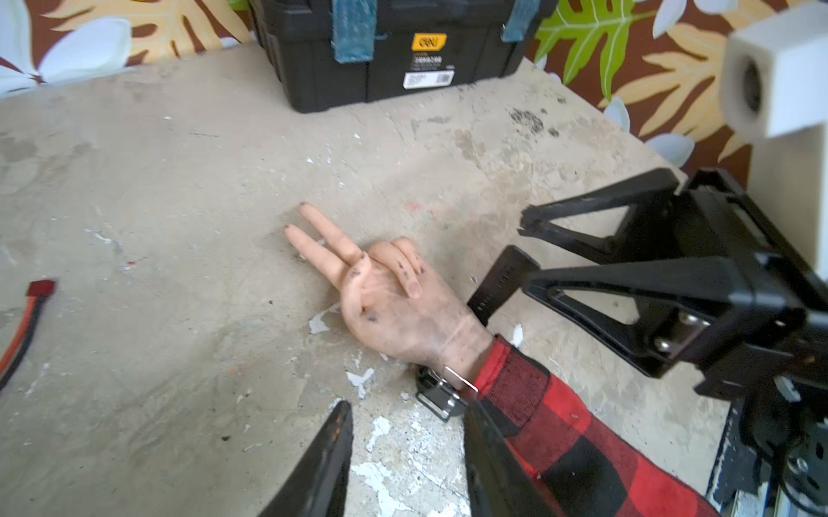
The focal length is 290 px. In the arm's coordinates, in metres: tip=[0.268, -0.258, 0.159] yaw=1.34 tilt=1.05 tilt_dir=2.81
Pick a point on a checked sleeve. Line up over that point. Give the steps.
Checked sleeve: at (582, 447)
Where the gripper would land: (376, 439)
Offset right in the image ≈ 0.122 m
Offset up in the image ≈ -0.006 m
Image right, in the arm's axes = (cos(yaw), sin(yaw)) = (cos(1.34), sin(1.34)) = (0.229, 0.973)
Image up, in the arm's axes = (-sin(yaw), cos(yaw)) = (-0.973, 0.229)
Move = offset right * image right + offset up * image up = 0.122 * (0.229, 0.973) + (-0.006) * (-0.973, 0.229) = (0.034, 0.117) m
Target = tip + move = (0.268, -0.258) + (0.034, 0.117) = (0.302, -0.141) m
Length of the move = sqrt(0.034^2 + 0.117^2) = 0.122 m
Lined up before the move (within 0.02 m)? 0.122 >= 0.02, so no
